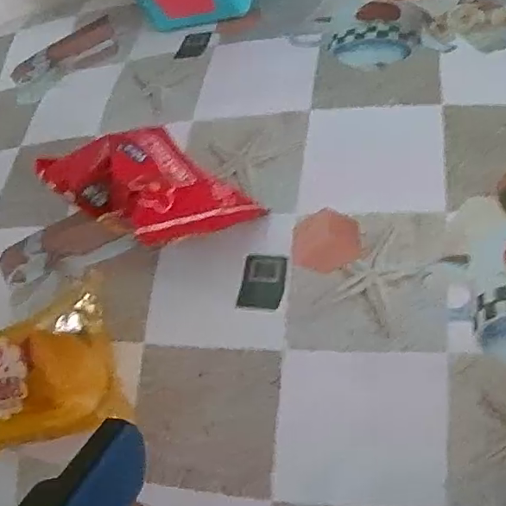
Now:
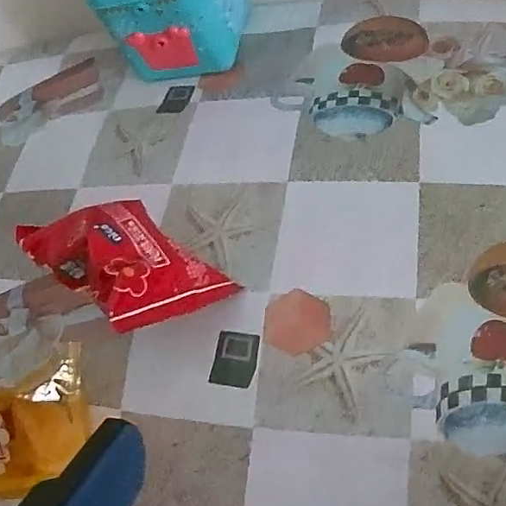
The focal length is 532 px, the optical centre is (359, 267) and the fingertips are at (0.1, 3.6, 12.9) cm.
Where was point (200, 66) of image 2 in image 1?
[217, 12]
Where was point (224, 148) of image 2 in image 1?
[244, 84]
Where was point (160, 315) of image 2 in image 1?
[187, 230]
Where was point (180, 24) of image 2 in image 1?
out of view
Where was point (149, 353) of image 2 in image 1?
[174, 284]
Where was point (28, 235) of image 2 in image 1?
[48, 166]
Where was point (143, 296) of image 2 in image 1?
[169, 210]
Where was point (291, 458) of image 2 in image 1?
[325, 379]
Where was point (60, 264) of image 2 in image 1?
[82, 190]
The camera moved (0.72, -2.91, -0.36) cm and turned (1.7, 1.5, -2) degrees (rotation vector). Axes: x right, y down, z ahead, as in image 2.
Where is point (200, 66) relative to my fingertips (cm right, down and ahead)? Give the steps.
In image 1: (217, 12)
Lens distortion: too large to triangulate
Estimated depth ≈ 30.0 cm
Right of the camera ≈ -9.8 cm
Down from the camera ≈ -12.4 cm
From the fingertips = (right, down, depth) - fingertips = (-9.8, -12.4, 30.0) - (0.1, 3.6, 12.9) = (-9.9, -16.0, 17.1) cm
Between the fingers? no
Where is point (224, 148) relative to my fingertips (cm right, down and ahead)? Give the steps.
In image 1: (244, 84)
Lens distortion: too large to triangulate
Estimated depth ≈ 28.0 cm
Right of the camera ≈ -7.4 cm
Down from the camera ≈ -6.5 cm
From the fingertips = (right, down, depth) - fingertips = (-7.4, -6.5, 28.0) - (0.1, 3.6, 12.9) = (-7.5, -10.1, 15.1) cm
Between the fingers? no
